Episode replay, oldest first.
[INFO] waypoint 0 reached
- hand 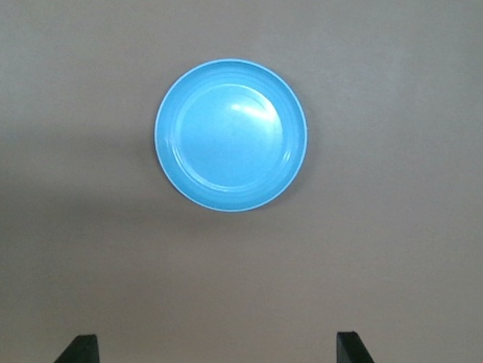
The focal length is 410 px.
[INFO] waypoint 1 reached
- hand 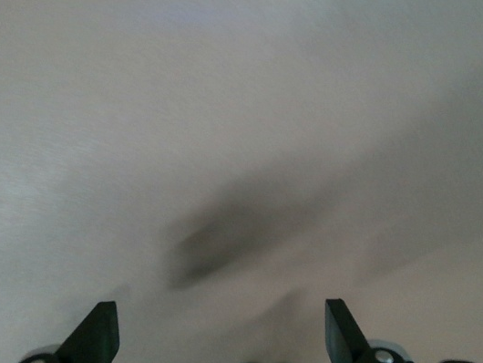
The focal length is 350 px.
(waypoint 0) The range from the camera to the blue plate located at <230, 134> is 54.3 centimetres.
